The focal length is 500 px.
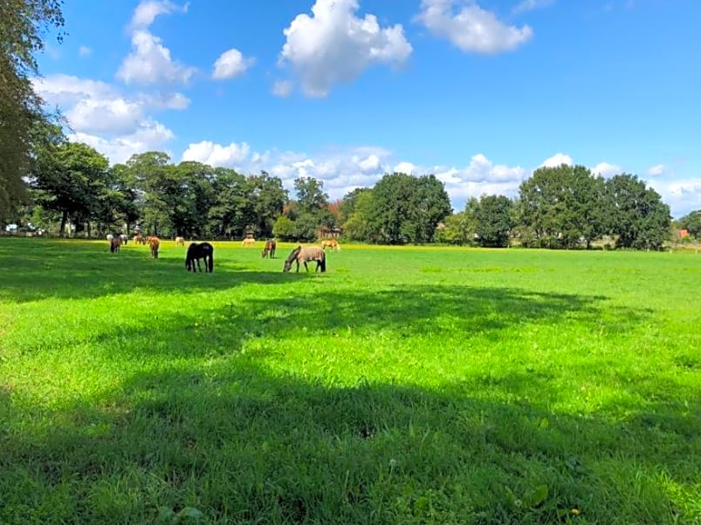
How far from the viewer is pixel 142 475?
3365 millimetres

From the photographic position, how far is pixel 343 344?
7.81 m

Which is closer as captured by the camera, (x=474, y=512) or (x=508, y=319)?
(x=474, y=512)

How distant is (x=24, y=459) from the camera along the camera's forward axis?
3593 millimetres

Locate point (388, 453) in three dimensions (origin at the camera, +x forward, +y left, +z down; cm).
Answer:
(387, -29, 147)

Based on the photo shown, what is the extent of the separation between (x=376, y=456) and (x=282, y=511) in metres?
0.96

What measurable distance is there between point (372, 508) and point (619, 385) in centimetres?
427

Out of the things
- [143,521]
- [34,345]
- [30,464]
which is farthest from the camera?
[34,345]

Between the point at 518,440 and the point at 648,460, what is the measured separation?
945 mm

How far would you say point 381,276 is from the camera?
23.3 meters

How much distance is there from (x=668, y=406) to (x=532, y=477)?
8.85 ft

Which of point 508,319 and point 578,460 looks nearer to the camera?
point 578,460

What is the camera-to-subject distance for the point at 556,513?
10.4ft

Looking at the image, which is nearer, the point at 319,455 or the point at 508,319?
the point at 319,455

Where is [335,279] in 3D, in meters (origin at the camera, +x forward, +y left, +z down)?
(20.57, 0.62, 0.70)

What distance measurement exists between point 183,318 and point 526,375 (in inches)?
252

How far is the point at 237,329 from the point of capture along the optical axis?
8729 mm

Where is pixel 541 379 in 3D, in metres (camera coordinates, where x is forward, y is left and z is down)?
(6.21, -2.33, 1.43)

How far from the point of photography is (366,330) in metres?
8.97

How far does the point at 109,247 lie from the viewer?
51.0m

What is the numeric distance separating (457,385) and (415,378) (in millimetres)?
504

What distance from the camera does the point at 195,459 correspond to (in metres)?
3.67

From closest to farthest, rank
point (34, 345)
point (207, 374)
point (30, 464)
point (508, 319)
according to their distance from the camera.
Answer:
point (30, 464), point (207, 374), point (34, 345), point (508, 319)
